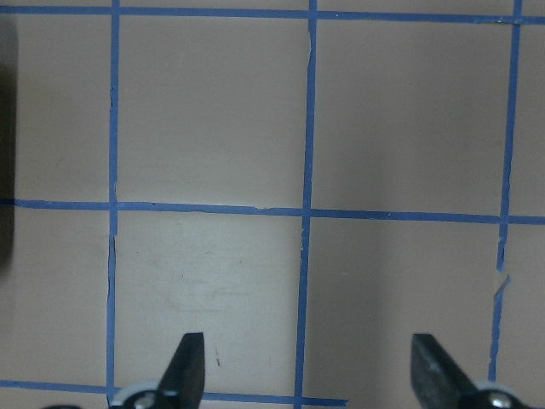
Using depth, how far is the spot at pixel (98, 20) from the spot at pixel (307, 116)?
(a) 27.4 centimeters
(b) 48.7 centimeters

a

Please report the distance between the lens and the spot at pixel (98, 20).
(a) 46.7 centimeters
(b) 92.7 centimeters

a

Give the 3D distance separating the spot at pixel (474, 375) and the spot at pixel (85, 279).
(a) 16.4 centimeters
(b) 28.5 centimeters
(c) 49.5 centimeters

c

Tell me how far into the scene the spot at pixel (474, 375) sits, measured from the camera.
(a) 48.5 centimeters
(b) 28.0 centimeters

a

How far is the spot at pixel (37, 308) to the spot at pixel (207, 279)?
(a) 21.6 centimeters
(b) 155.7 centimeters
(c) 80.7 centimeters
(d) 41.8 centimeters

a

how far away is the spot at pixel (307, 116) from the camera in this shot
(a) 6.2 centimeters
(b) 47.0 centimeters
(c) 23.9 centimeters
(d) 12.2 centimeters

b

